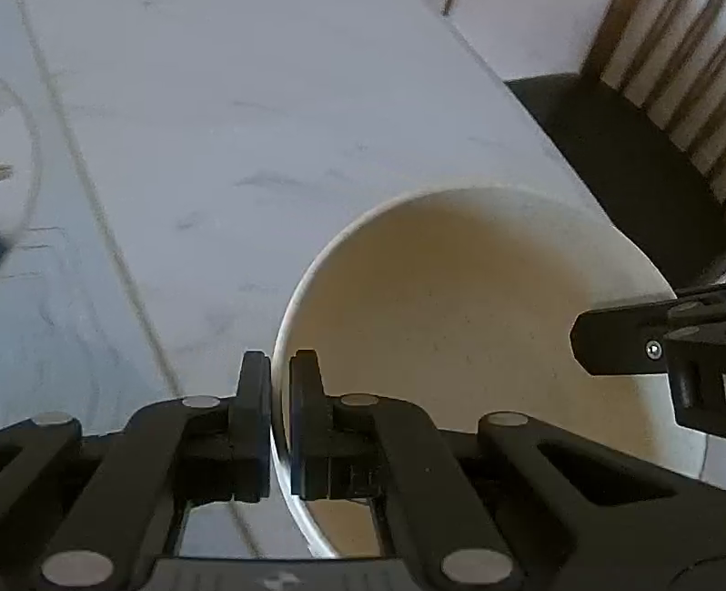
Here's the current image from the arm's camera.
camera depth of the cream bowl seen at (468, 309)	7 inches
proximity winner the surface at (651, 429) vs the surface at (602, 108)	the surface at (651, 429)
the table seen at (194, 35) distance to camera	17 inches
closest between the surface at (297, 430) and the surface at (49, 479)	the surface at (49, 479)
